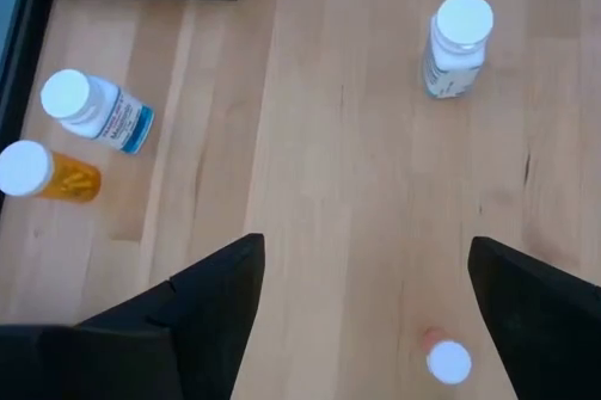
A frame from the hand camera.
<question>Estimate the straight-line distance from the gripper tips to the white bottle at pixel column 464, row 18.</question>
<answer>8.9 inches</answer>
<question>So is the matt white cap at pixel column 23, row 172 left of the fingers, or right of them?</question>
<answer>Left</answer>
<question>How far forward must the end effector still travel before its fingertips draw even with the matt white cap at pixel column 23, row 172?</question>
<answer>7.4 inches</answer>
